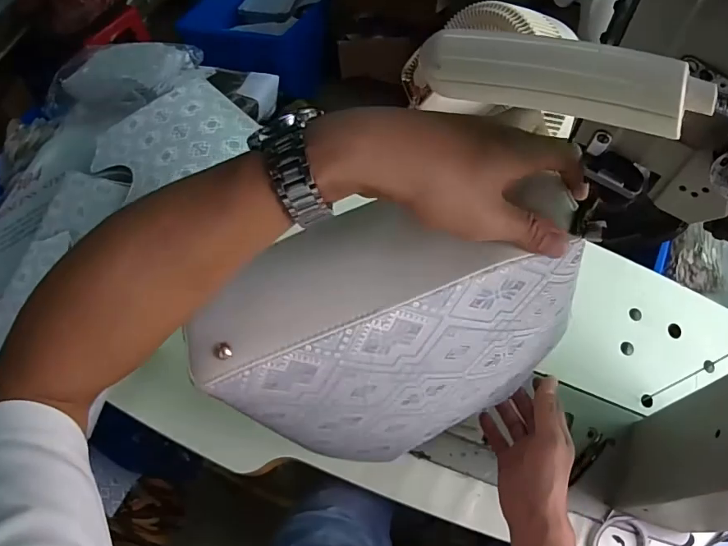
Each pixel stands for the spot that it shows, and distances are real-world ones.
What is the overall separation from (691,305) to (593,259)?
0.20 m

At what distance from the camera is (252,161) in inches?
8.91

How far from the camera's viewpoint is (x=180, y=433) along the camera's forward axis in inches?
45.84

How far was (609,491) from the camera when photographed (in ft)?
2.02

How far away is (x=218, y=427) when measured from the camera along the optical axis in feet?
3.90

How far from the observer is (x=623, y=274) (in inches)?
30.68

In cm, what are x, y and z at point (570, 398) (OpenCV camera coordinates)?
(30.8, 18.5, 69.7)

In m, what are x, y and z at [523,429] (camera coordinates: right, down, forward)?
(0.172, 0.170, 0.513)

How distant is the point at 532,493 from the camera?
1.333ft

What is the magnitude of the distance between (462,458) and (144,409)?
0.83 meters

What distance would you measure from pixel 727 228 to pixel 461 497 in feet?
1.70

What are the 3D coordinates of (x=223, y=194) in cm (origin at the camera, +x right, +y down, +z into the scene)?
(-6.5, -3.7, 22.6)

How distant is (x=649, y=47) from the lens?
14.9 centimetres

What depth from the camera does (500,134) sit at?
25.6 centimetres

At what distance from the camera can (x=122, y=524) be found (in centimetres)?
111.8
